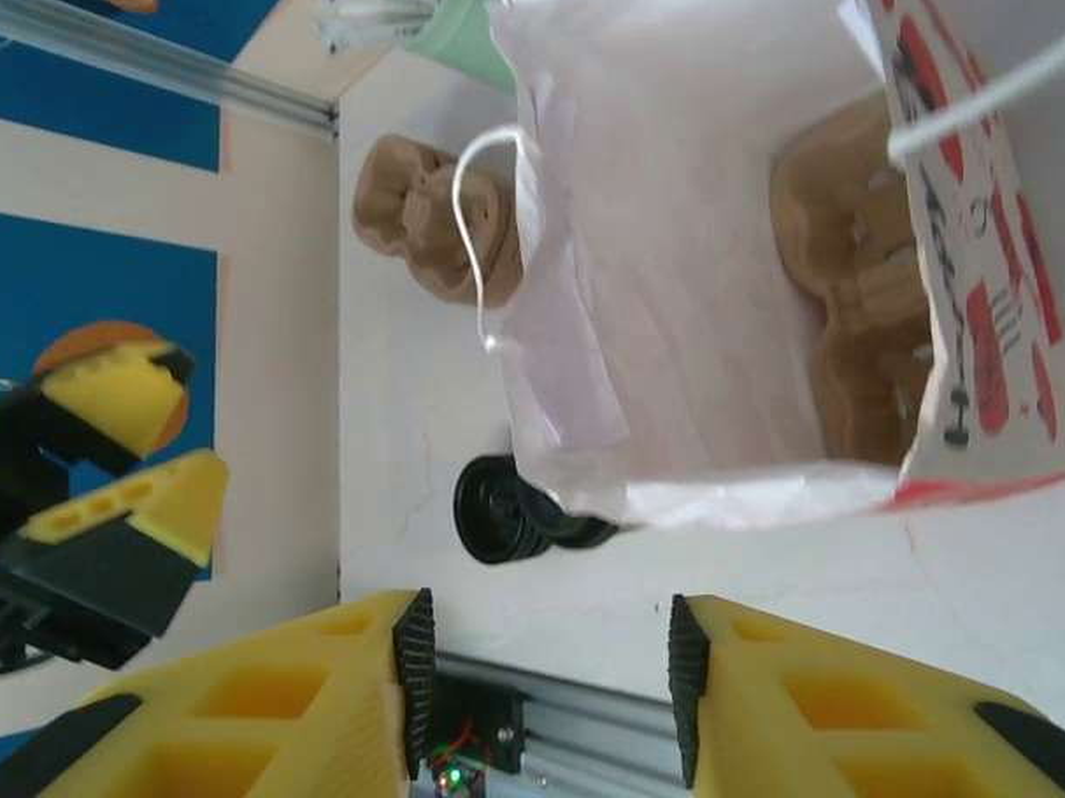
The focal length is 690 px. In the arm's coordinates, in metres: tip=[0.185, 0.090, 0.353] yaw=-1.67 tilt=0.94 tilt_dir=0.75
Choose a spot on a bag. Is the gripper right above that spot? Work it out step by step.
Bag: at (657, 337)
Spot straight below the gripper: (1061, 500)
Offset right in the picture ≈ -0.114 m
Offset up in the picture ≈ 0.072 m
Picture right, in the arm's axes = (cos(yaw), sin(yaw)) = (cos(-1.67), sin(-1.67)) = (-0.099, -0.995)
Picture up, in the arm's axes = (-sin(yaw), cos(yaw)) = (0.995, -0.099)
Move = offset right × picture right + offset up × picture up = -0.114 × (-0.099, -0.995) + 0.072 × (0.995, -0.099) = (0.083, 0.106) m
Goal = tip + move = (0.185, 0.090) + (0.083, 0.106) = (0.268, 0.196) m
Distance to move = √(0.083² + 0.106²) = 0.135 m
Lined up (within 0.02 m)? 0.135 ≥ 0.02, so no
